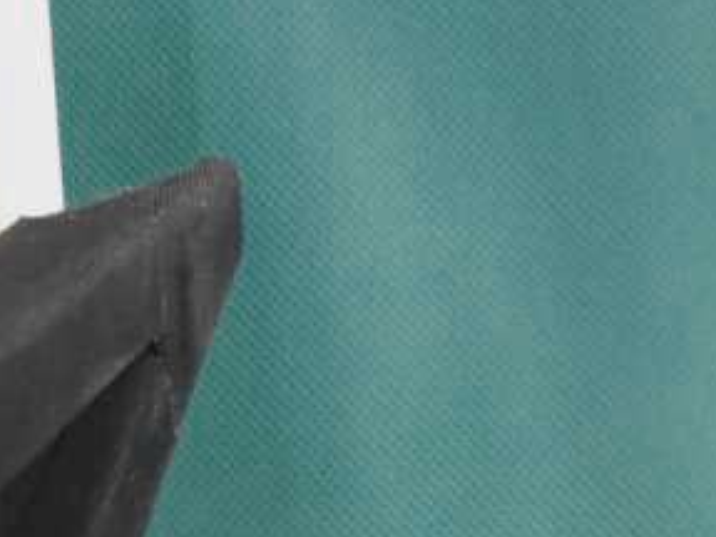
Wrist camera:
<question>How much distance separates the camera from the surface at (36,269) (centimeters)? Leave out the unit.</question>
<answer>12.7</answer>
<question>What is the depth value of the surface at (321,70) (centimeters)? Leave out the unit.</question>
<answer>24.3</answer>
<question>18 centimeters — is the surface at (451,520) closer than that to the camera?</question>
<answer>no</answer>
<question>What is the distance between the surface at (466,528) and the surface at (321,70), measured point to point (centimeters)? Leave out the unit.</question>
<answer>7.3</answer>
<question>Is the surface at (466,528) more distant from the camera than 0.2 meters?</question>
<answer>yes</answer>
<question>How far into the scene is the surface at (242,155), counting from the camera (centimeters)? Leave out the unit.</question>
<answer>24.4</answer>
